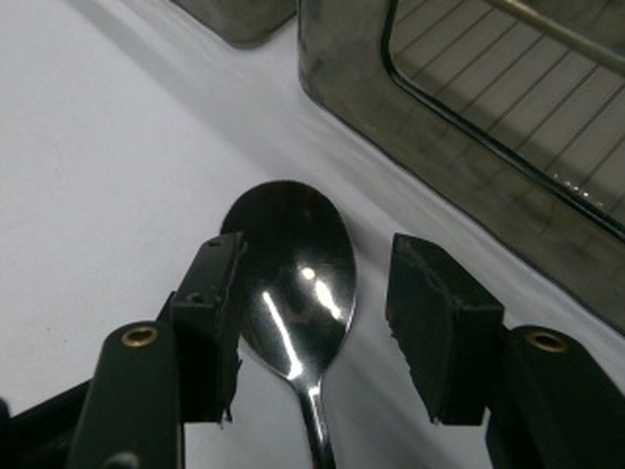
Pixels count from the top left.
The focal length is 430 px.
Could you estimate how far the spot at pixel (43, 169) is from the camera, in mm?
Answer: 134 mm
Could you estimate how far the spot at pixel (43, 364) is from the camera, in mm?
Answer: 108 mm
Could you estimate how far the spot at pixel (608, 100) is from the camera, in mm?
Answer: 145 mm
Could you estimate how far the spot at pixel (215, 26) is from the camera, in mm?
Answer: 152 mm
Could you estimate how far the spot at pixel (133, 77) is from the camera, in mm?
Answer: 149 mm
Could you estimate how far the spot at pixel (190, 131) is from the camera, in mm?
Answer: 139 mm
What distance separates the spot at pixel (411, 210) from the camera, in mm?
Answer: 128 mm
